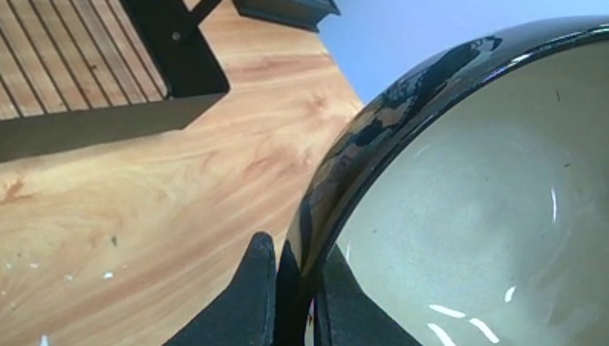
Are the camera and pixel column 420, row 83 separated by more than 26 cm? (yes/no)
No.
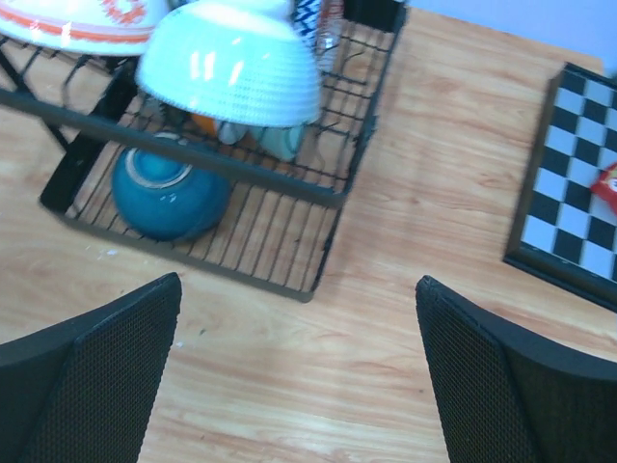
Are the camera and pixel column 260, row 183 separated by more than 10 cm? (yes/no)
Yes.
